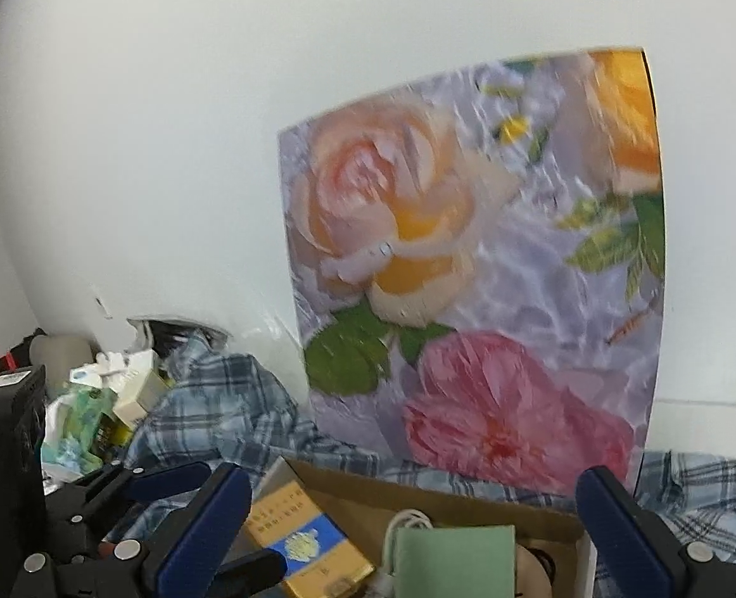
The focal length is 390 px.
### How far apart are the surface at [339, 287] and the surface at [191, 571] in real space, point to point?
Approximately 263 millimeters.

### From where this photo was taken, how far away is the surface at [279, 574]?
Approximately 130 millimeters.

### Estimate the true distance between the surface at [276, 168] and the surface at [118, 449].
Approximately 411 millimeters.

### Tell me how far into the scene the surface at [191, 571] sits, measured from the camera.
Approximately 65 millimeters.

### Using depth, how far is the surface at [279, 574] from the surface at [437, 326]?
Approximately 189 millimeters.

